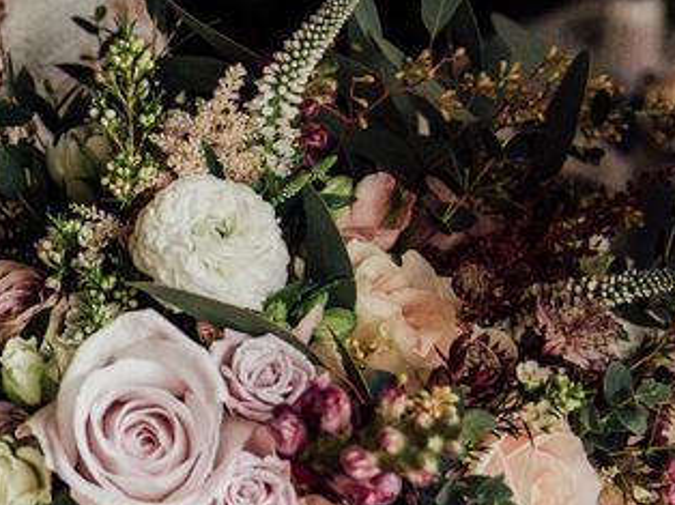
1. If you stretched a string from the bridal bouquet seen at [198, 497] straight to the pink rose seen at [138, 424], how long would it be? (Unit: centimeters)
3.2 centimeters
2. Along the viewing direction, how far away is the bridal bouquet? (Unit: centimeters)
90.5 centimeters
3. From where this photo was taken, how far away is the pink rose seen at [138, 424]? (Unit: centimeters)
91.1 centimeters
4. camera to the green leaf seen at [220, 314] distance pls
(Unit: centimeters)
93.4 centimeters
5. Tell me if the point at [443, 366] is beyond 60 centimeters from the camera.
yes
6. Depth reading at the point at [469, 353]? (Unit: centimeters)
96.2 centimeters
